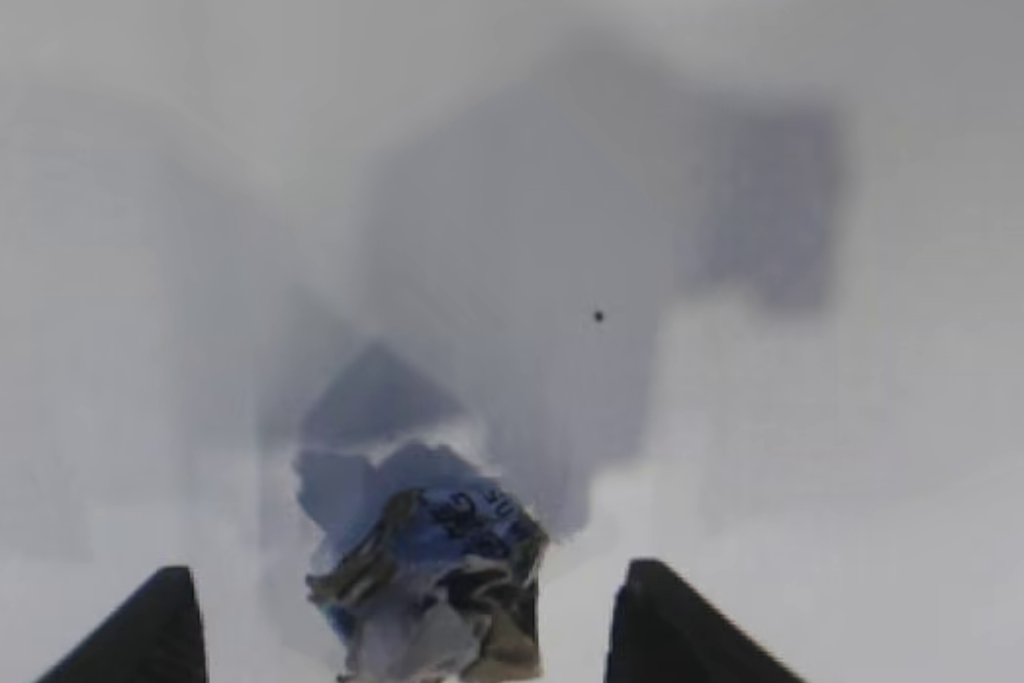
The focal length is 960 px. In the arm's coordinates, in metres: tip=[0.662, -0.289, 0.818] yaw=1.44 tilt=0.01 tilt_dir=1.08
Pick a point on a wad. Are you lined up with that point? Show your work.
Wad: at (431, 603)
Where the gripper would land: (401, 581)
Gap right in the picture ≈ 0.004 m
Gap up in the picture ≈ -0.001 m
Picture right, in the arm's axes = (cos(yaw), sin(yaw)) = (cos(1.44), sin(1.44)) = (0.130, 0.991)
Picture up, in the arm's axes = (-sin(yaw), cos(yaw)) = (-0.991, 0.130)
Move = gap right · picture right + gap up · picture up = 0.004 · (0.130, 0.991) + (-0.001) · (-0.991, 0.130) = (0.002, 0.004) m
Goal = tip + move = (0.662, -0.289) + (0.002, 0.004) = (0.664, -0.285) m
Distance to move = √(0.002² + 0.004²) = 0.004 m
Lined up (within 0.02 m)? 0.004 < 0.02, so yes
